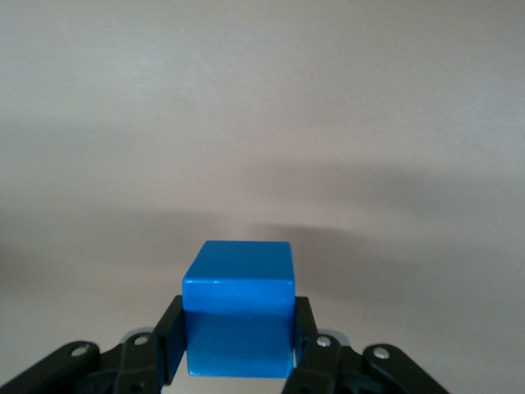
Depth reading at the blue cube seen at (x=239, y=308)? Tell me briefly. It's 13.2 cm away.
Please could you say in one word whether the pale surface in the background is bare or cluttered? Bare
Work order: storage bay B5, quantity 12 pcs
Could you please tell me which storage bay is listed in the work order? The storage bay listed is B5.
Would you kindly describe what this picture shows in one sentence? A blue cube is held between two black gripper fingers in front of a plain, pale grey surface with soft shadows.
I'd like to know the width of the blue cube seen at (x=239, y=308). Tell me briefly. About 4.7 cm, judging by the image.
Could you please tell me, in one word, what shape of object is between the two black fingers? Cube
